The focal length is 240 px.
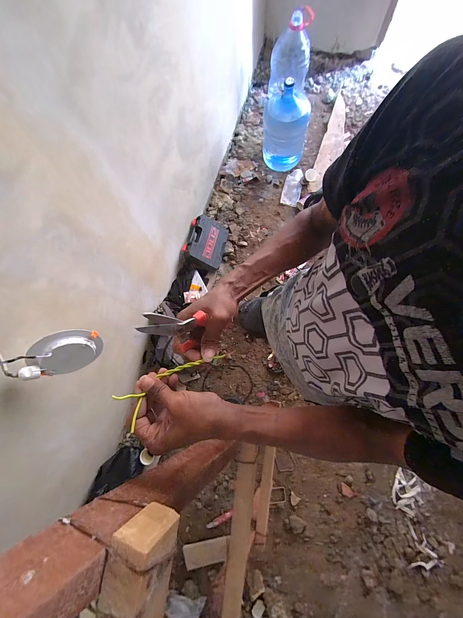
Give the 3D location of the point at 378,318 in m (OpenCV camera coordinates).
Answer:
(0.153, 0.009, 0.244)

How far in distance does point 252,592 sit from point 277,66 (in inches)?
115.12

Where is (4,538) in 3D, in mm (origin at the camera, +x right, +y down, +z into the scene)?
(-696, 704, 723)

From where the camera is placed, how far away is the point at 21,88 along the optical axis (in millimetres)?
444

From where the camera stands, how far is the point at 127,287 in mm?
928

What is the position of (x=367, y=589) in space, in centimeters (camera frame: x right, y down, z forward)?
(62.5, 128.8, 108.1)

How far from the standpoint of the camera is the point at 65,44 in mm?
490

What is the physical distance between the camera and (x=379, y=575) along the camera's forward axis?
3.593ft

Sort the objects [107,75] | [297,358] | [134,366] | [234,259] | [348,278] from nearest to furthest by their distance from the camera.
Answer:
[348,278] < [297,358] < [107,75] < [134,366] < [234,259]

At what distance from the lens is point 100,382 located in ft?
3.136

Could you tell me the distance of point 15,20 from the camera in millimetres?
404

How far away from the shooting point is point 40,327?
24.08 inches

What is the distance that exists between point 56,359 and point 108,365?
1.305 ft

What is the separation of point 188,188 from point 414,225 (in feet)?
3.984

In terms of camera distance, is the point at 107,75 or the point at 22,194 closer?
the point at 22,194

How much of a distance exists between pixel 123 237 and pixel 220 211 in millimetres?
873

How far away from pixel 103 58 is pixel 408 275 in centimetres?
87.0

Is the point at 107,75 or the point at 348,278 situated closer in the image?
the point at 348,278

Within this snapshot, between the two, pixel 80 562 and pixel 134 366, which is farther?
pixel 134 366

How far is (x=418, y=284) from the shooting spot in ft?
0.631

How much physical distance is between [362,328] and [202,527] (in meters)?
1.463

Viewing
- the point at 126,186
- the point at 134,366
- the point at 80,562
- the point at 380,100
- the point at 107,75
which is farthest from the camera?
the point at 380,100

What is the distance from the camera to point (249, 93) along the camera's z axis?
5.572ft
